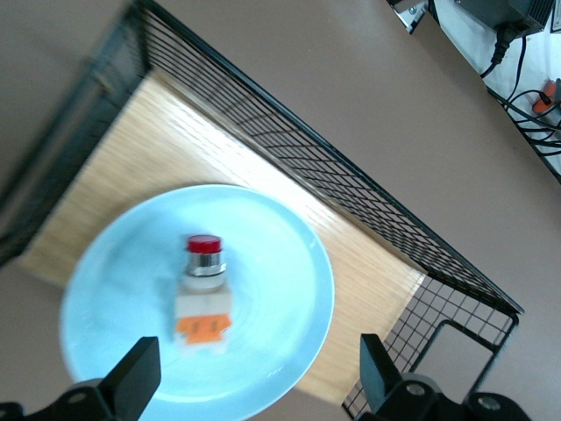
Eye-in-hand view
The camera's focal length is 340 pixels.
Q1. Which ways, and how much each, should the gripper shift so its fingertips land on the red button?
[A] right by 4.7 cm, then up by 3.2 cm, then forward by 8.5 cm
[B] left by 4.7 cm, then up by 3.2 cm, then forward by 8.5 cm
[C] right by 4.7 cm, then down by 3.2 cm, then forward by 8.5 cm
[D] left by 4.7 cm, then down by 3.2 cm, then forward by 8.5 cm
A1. [B]

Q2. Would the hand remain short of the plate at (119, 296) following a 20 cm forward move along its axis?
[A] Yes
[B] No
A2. [B]

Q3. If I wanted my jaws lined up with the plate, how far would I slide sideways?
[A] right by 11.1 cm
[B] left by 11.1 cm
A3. [B]

